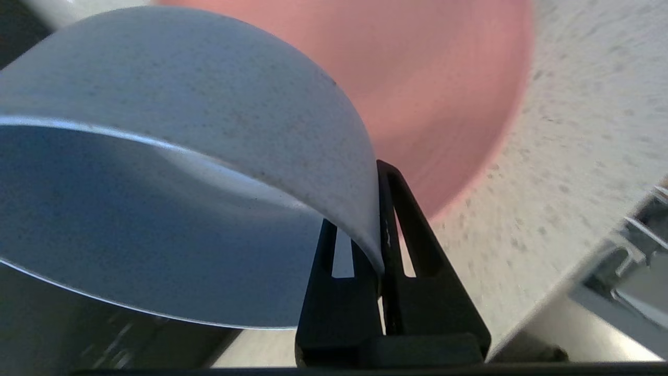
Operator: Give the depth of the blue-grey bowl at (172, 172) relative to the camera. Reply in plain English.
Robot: About 16.3 cm from the camera.
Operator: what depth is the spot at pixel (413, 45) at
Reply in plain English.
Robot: About 18.6 cm from the camera.
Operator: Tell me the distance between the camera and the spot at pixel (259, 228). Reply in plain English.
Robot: About 17.4 cm.
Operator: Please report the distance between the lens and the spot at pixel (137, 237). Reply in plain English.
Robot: Depth: 15.7 cm.
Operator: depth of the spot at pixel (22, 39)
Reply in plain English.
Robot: Around 26.6 cm.
